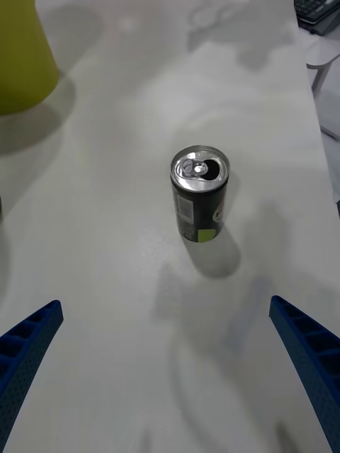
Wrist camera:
width of the can in scene	0.046m.
